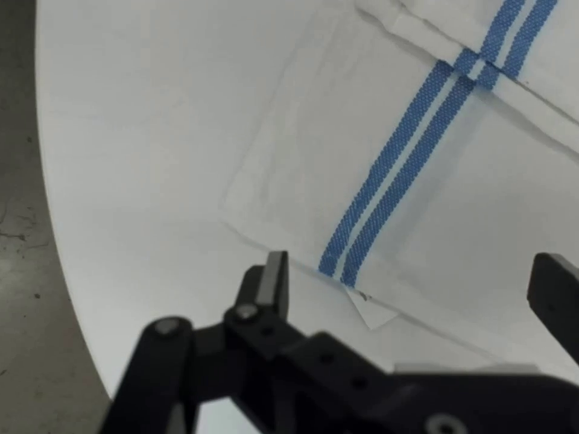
what is distance of the towel at (529, 187) to the camera
[A] 0.397 m [B] 0.089 m [C] 0.242 m [D] 0.147 m
-> C
what is distance of the spot at pixel (432, 331) to the camera
[A] 0.174 m [B] 0.267 m [C] 0.411 m [D] 0.113 m
-> B
what is distance of the small white tag at (370, 310) to the camera
[A] 0.265 m [B] 0.128 m
-> A
what is distance of the spot at pixel (81, 337) to the camera
[A] 1.067 m [B] 0.583 m [C] 0.319 m
-> A
what is distance of the spot at pixel (106, 383) to the camera
[A] 0.027 m [B] 0.129 m [C] 0.283 m [D] 0.059 m
-> C
what is distance of the spot at pixel (7, 241) to the camera
[A] 0.997 m [B] 1.470 m
-> A
please estimate depth for the spot at pixel (285, 29)
[A] 0.346 m [B] 0.224 m [C] 0.145 m [D] 0.534 m
-> B
Distance from camera: which is greater, the spot at pixel (151, 295) or the spot at pixel (531, 119)?
[A] the spot at pixel (531, 119) [B] the spot at pixel (151, 295)
-> B
